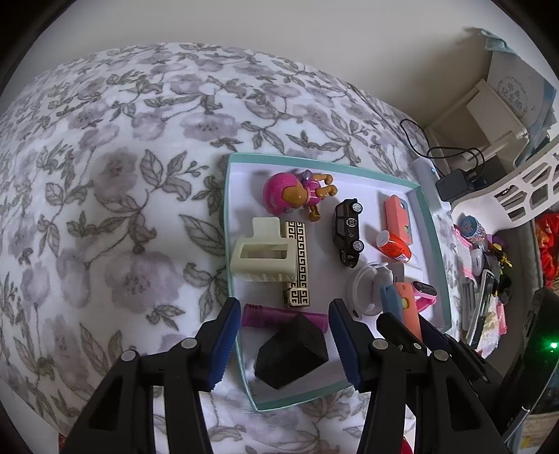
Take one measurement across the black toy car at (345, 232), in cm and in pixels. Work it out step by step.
Physical size ≈ 2.7 cm
Endpoints: (332, 234), (359, 232)
Size in the image = sqrt((359 - 332)^2 + (234 - 232)^2) = 27 px
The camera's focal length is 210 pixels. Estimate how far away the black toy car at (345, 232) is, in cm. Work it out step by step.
Distance = focal length * physical size / size in the image = 210 * 2.7 / 27 = 21.0 cm
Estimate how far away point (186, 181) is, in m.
0.198
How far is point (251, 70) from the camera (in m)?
0.287
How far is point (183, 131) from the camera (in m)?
0.212
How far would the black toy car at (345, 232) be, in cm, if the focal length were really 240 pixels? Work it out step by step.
Distance = focal length * physical size / size in the image = 240 * 2.7 / 27 = 24.0 cm
